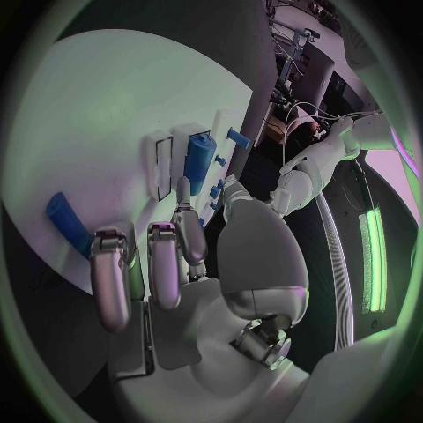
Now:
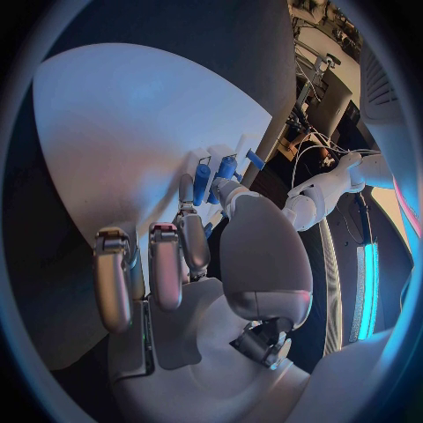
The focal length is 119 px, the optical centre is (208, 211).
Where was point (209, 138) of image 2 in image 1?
[170, 117]
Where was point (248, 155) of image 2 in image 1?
[229, 135]
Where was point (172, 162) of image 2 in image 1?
[123, 154]
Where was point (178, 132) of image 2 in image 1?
[122, 115]
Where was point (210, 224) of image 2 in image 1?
[200, 220]
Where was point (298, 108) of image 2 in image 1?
[281, 84]
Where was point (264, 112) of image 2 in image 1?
[242, 84]
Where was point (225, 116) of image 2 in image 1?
[187, 87]
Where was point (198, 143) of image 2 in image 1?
[155, 124]
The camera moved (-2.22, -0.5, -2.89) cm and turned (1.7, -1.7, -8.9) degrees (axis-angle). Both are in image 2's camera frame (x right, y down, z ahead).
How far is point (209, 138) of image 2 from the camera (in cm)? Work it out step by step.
In image 1: (170, 117)
Lens distortion: too large to triangulate
Estimated depth ≈ 12.4 cm
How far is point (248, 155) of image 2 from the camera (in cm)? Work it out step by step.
In image 1: (229, 135)
Lens distortion: too large to triangulate
Estimated depth ≈ 23.5 cm
